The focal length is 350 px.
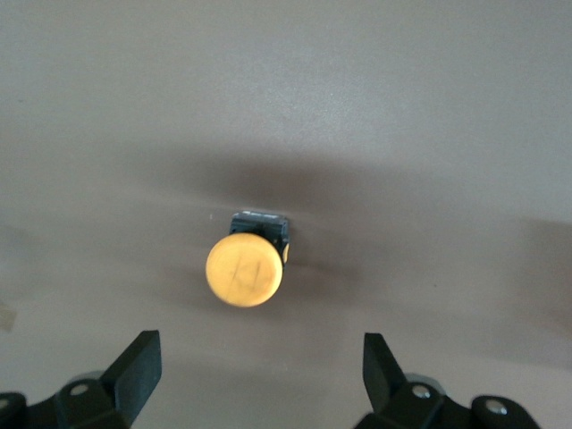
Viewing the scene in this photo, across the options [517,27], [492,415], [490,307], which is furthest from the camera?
[490,307]

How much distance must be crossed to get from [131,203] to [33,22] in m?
0.131

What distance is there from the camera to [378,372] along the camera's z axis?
0.401 feet

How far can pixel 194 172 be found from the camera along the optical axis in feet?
0.791

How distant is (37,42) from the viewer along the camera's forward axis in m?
0.227

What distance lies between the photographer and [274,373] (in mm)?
273

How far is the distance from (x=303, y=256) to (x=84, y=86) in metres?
0.191

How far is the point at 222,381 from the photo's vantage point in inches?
10.86

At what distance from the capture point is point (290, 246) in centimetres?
25.0

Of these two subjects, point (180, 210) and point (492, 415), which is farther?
point (180, 210)

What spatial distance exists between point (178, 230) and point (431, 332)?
8.02 inches

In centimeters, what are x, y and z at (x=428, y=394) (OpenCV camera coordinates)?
(4.2, 5.3, 10.2)

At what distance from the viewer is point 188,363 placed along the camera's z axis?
0.273 meters

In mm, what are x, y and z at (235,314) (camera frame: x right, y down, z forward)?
(-40, 75, 263)

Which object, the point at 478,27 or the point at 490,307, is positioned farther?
the point at 490,307

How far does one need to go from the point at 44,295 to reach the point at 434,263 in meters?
0.297

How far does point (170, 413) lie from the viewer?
0.932ft

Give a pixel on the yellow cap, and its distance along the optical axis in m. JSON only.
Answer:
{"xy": [244, 270], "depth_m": 0.173}
